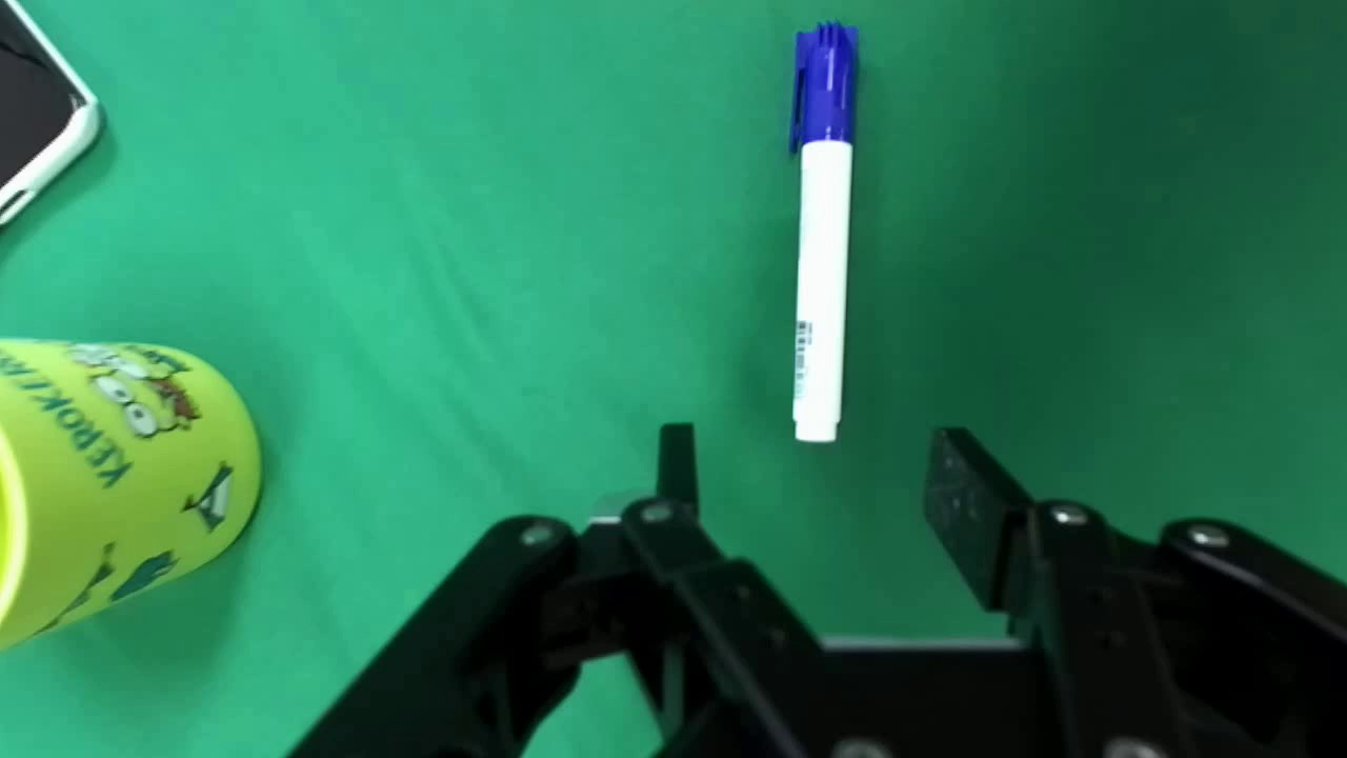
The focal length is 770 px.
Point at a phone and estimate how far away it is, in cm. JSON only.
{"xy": [48, 103], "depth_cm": 26.4}
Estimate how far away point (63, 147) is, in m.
0.264
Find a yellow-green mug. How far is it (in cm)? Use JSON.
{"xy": [128, 435], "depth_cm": 20.8}
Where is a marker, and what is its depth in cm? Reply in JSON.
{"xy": [825, 45], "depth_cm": 23.8}
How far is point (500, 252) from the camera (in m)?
0.261
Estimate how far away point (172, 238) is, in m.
0.268
